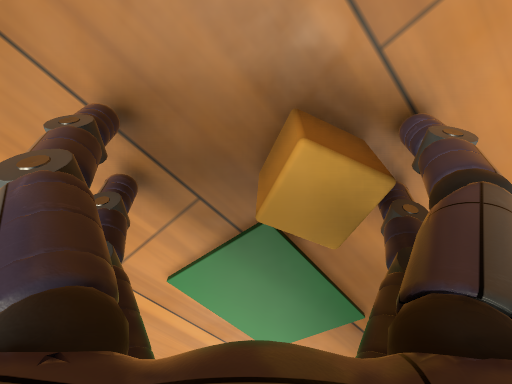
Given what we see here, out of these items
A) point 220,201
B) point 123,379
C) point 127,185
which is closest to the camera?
point 123,379

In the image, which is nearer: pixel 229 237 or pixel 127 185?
pixel 127 185

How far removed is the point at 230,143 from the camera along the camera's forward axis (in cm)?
15.8

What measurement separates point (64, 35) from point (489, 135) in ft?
0.794

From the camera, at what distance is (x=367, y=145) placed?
0.142 meters

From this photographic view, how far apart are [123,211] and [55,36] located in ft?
0.319

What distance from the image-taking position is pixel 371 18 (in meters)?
0.119

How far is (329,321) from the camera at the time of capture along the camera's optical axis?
25.3 centimetres

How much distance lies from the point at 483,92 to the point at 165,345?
384 mm

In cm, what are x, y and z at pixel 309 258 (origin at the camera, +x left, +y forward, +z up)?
(-4.5, 21.1, -5.6)

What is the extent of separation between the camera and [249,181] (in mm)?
173

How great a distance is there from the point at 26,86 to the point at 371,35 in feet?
0.630

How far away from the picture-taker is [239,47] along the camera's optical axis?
0.129m

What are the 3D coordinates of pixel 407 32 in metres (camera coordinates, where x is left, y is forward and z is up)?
(-0.074, 0.121, 0.077)

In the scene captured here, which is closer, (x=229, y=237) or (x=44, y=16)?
(x=44, y=16)

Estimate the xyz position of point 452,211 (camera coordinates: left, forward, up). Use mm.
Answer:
(-52, 66, -5)

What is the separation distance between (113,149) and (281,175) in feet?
0.392

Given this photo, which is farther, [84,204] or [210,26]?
[210,26]

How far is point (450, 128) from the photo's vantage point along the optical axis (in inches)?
4.53

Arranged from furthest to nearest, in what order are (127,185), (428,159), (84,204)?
(127,185), (428,159), (84,204)

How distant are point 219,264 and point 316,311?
0.110 m

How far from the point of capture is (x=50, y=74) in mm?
141

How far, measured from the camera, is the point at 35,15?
4.94 inches
